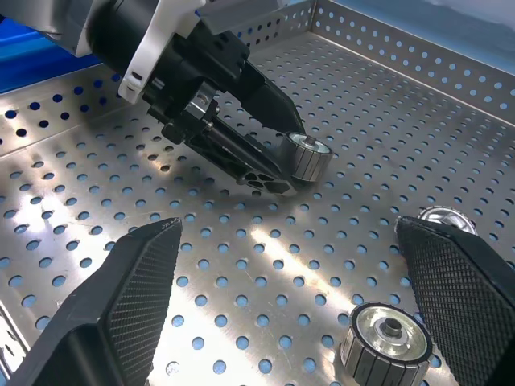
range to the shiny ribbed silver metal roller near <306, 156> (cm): 21.9
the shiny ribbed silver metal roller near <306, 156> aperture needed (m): 0.037
